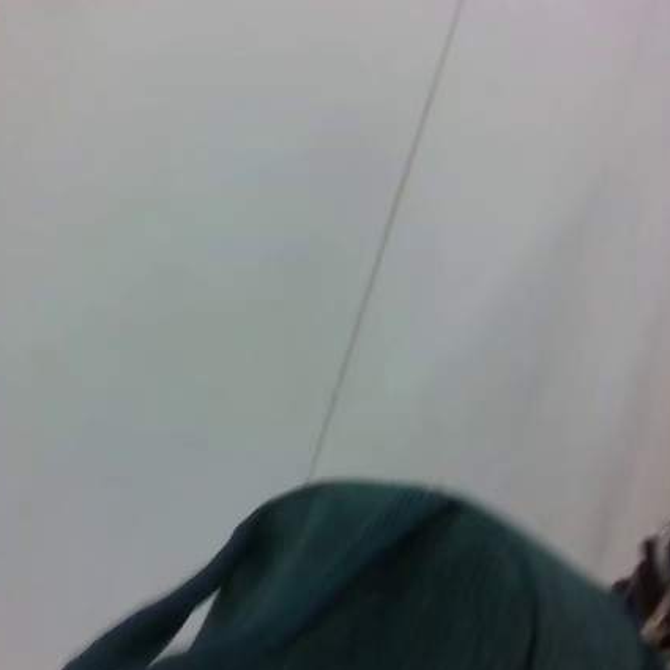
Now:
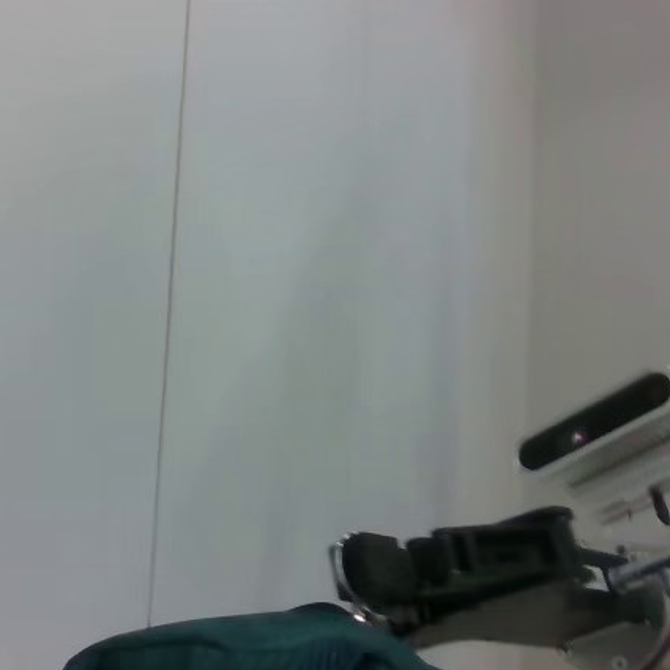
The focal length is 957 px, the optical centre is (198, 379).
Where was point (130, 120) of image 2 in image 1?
[389, 61]
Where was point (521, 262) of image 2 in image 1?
out of view
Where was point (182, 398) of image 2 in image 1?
[371, 351]
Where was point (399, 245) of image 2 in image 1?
[628, 261]
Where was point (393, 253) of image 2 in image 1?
[619, 267]
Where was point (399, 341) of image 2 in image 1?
[603, 360]
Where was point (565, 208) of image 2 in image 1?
out of view
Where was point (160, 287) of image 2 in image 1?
[377, 236]
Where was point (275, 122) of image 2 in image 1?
[531, 99]
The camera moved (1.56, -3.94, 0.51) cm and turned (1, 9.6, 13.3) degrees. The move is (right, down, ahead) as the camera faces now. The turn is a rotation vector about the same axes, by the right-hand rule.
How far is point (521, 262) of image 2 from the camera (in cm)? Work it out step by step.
Same point in image 1: out of view, so can't triangulate
Estimated depth ≈ 167.7 cm
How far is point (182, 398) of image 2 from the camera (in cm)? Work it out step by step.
Same point in image 1: (371, 351)
Lens distortion: small
Corrected for the turn = (371, 351) rotated by (-1, -9.6, -13.3) degrees = (201, 348)
Parallax in y = 348 - 398 = -50 px
Pixels from centre = 348 - 379 = -31 px
Depth = (focal length * move down - pixels from centre * move ahead) / parallax = (957 * (-3.94) - (-31) * 0.51) / (-50) = (-3770.58 - (-15.81)) / (-50) = -3754.77 / (-50) = 75.1 cm
